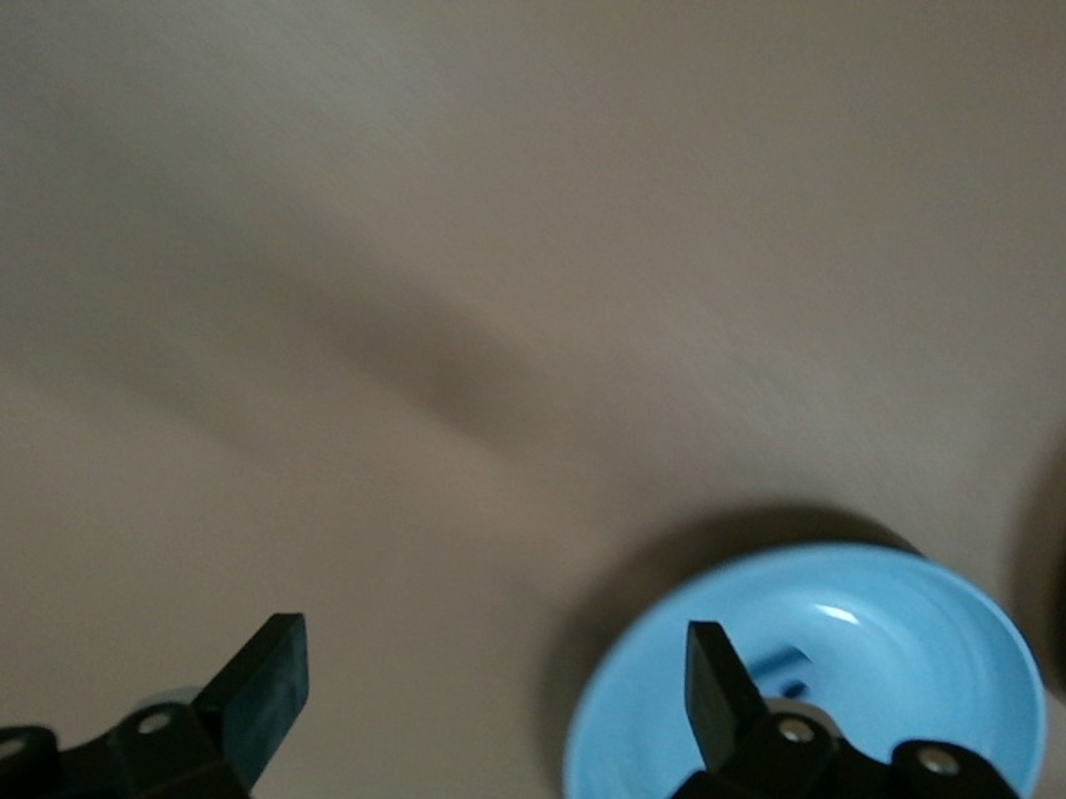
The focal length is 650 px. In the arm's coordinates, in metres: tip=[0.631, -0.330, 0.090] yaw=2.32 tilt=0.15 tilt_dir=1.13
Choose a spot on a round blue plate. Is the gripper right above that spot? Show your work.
Round blue plate: pixel (868, 633)
Going straight down, the gripper lands at: (498, 514)
Offset right in the picture: about 0.152 m
Offset up in the picture: about -0.058 m
Picture right, in the arm's axes = (cos(yaw), sin(yaw)) = (cos(2.32), sin(2.32)) = (-0.681, 0.732)
Picture up, in the arm's axes = (-sin(yaw), cos(yaw)) = (-0.732, -0.681)
Move = offset right * picture right + offset up * picture up = 0.152 * (-0.681, 0.732) + (-0.058) * (-0.732, -0.681) = (-0.061, 0.151) m
Goal = tip + move = (0.631, -0.330) + (-0.061, 0.151) = (0.570, -0.179) m
Length of the move = sqrt((-0.061)^2 + 0.151^2) = 0.163 m
Lined up (within 0.02 m)? 0.163 >= 0.02, so no
